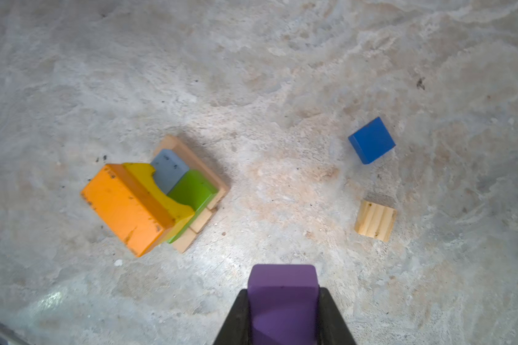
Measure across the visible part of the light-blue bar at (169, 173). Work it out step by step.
Actual size ≈ 2.9 cm
Edge pixels: (153, 159), (179, 181)
Size in pixels = sqrt((179 - 153)^2 + (181 - 159)^2) = 34 px
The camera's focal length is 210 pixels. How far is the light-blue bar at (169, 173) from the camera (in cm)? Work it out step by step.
Distance from the camera = focal length * actual size / size in pixels = 210 * 2.9 / 34 = 17.9 cm
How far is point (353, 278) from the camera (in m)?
0.212
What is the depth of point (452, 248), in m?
0.206
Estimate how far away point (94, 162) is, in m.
0.215
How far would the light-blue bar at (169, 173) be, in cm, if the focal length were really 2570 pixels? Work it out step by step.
Distance from the camera = focal length * actual size / size in pixels = 2570 * 2.9 / 34 = 219.2 cm
